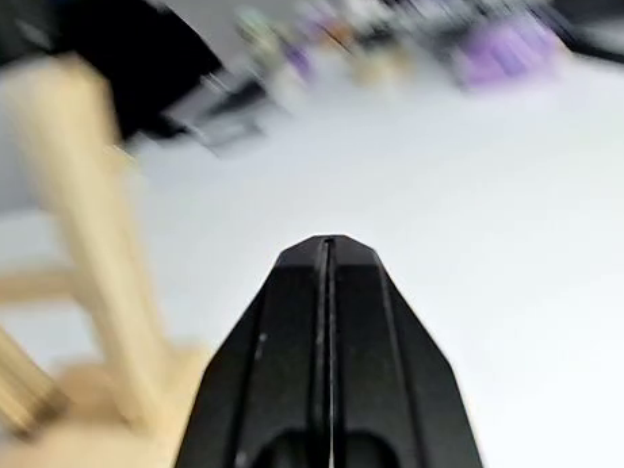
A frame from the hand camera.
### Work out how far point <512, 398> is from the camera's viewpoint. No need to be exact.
Around 222 millimetres.

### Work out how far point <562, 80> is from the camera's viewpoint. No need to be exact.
Around 512 millimetres.

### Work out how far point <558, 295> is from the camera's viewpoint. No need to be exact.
Around 262 millimetres.

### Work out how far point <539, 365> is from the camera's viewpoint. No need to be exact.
Around 231 millimetres.

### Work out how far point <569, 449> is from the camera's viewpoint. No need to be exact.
Around 193 millimetres.

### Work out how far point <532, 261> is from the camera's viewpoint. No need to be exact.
Around 292 millimetres.

